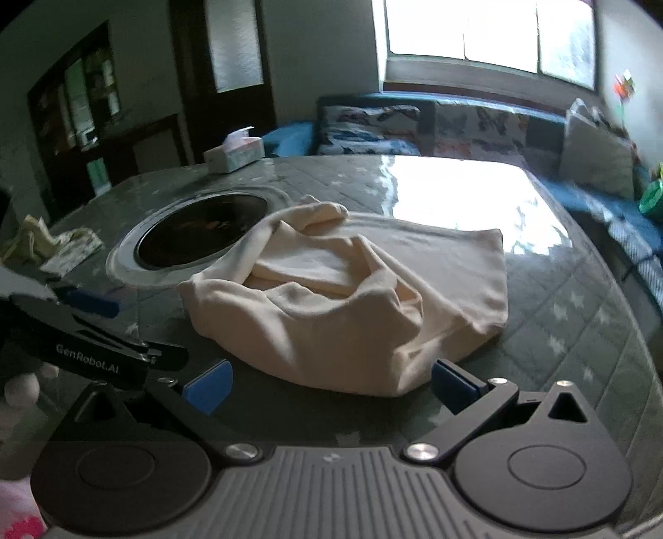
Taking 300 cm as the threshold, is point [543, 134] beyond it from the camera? No
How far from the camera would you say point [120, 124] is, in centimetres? 210 cm
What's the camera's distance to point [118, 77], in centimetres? 191 cm
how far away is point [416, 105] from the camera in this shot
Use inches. 64 in
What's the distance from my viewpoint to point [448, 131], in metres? 1.62 m
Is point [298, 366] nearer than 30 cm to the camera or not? Yes
